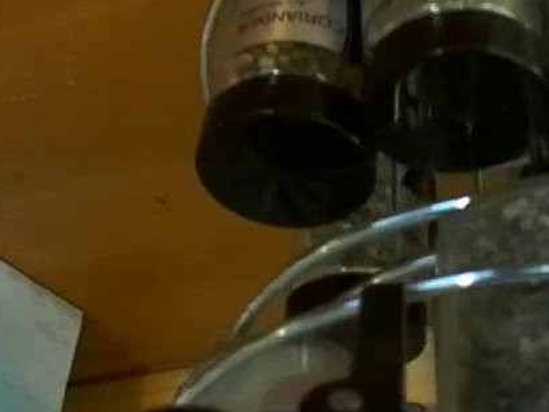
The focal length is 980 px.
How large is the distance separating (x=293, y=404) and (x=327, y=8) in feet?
0.328

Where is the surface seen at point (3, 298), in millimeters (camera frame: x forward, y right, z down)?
(462, -120, 42)

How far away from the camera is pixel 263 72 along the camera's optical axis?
235 millimetres

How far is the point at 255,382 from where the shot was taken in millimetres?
206

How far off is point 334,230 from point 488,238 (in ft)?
0.295

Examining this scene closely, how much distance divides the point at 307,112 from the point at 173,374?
1.114 feet

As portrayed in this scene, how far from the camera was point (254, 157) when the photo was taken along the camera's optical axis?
24.0cm

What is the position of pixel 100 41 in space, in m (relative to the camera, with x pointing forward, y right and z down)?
(0.354, -0.060, -0.058)

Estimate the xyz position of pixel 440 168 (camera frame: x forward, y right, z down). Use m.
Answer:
(0.232, 0.040, -0.009)

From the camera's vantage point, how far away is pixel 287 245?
1.464ft

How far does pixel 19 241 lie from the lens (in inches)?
17.87

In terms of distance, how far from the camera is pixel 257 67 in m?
0.238

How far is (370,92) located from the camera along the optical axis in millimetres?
225

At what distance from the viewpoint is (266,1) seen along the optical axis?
251 millimetres

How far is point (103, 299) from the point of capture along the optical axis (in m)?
0.488
